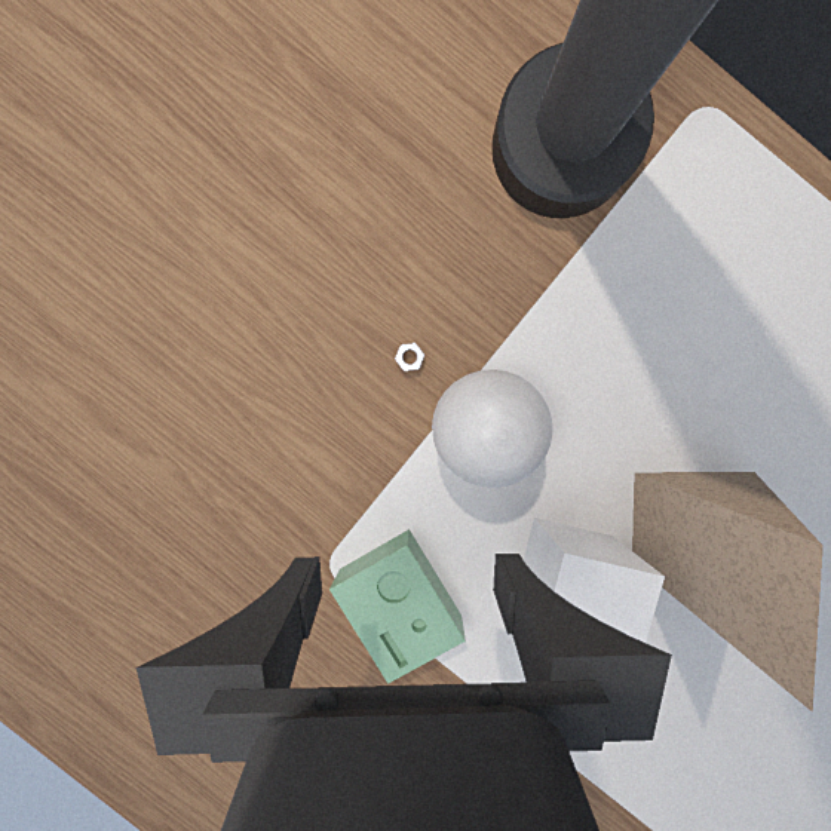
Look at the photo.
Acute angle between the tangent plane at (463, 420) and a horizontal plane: 36 degrees
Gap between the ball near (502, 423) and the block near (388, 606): 5.4 cm
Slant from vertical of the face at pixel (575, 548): 0 degrees
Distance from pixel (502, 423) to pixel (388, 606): 13.7 cm
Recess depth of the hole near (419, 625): 0.5 cm
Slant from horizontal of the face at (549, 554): 90 degrees
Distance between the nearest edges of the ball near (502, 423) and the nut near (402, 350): 2.8 cm
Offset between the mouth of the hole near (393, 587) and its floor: 0.4 cm
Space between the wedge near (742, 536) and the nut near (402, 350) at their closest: 15.8 cm
